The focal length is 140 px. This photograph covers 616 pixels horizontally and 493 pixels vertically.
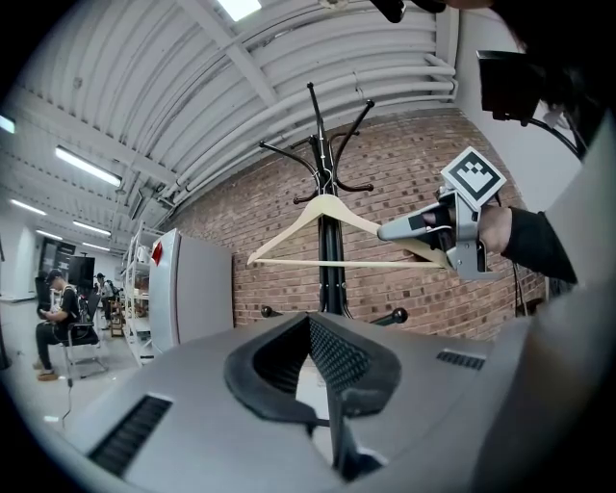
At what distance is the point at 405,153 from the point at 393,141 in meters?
0.175

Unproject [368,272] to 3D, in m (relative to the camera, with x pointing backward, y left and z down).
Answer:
(-0.848, -0.372, 0.165)

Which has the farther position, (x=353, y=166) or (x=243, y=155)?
(x=243, y=155)

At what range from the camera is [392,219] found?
863 millimetres

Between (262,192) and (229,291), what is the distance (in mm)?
964

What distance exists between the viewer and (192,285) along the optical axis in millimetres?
818

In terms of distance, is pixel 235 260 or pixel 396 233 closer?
pixel 396 233

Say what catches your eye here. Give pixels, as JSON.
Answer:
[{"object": "hanger", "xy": [317, 215]}]

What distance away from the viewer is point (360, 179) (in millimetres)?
1007

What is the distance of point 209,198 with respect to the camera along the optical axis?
68.15 inches

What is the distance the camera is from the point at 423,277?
28.28 inches

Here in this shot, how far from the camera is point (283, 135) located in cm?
122.6

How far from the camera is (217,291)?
99.6 centimetres

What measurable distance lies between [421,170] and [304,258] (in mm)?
1085

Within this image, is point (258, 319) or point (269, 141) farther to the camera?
point (269, 141)

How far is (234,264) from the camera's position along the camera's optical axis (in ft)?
4.113

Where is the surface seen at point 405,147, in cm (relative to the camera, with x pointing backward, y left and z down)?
(-91.5, -79.5, -79.3)

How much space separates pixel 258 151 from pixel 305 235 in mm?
1110
